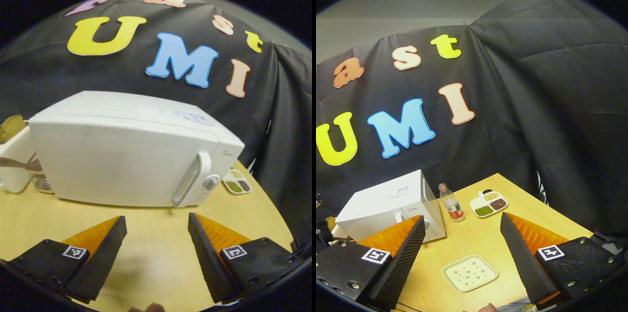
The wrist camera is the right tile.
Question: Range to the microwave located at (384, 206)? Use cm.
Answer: 43.6 cm, roughly.

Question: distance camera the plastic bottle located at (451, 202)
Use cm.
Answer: I'd say 57.5 cm.

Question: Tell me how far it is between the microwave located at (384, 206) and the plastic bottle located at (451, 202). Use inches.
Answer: About 10.3 in.

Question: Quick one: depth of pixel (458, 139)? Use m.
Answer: Maybe 0.899 m.

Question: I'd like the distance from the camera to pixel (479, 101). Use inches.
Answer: Depth: 36.1 in.

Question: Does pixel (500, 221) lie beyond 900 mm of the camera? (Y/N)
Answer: N.

